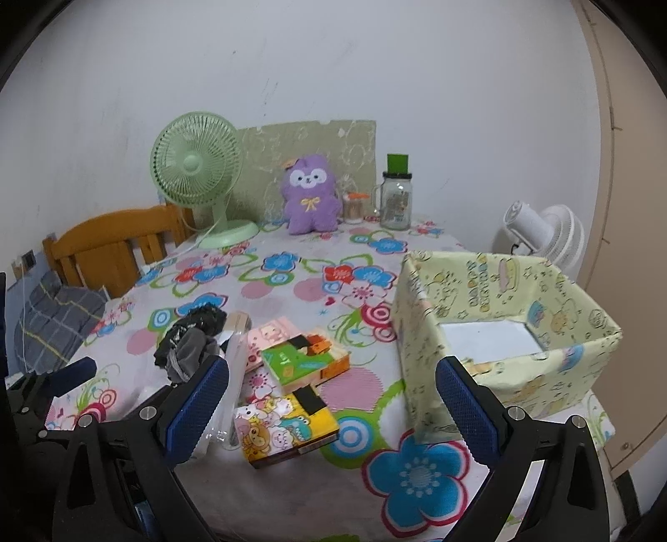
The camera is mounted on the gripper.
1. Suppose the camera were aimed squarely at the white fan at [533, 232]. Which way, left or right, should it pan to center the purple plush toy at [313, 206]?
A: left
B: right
A: left
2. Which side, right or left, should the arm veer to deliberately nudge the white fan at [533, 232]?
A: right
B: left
A: right
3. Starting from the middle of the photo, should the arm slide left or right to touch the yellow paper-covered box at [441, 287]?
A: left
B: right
B: right
